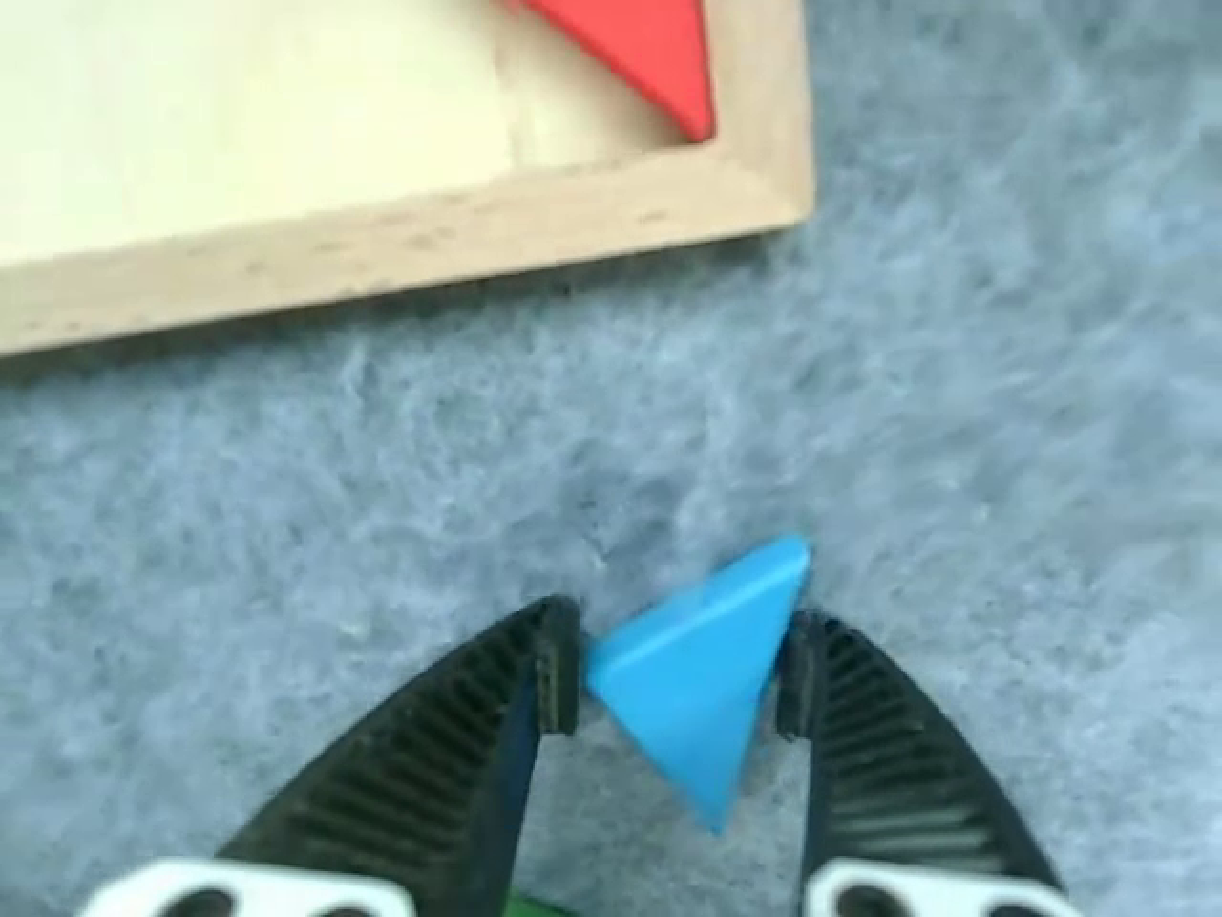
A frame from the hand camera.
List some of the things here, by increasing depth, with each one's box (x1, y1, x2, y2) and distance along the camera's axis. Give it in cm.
- red triangle block: [519, 0, 714, 141], 8.3 cm
- wooden tray: [0, 0, 813, 353], 9.5 cm

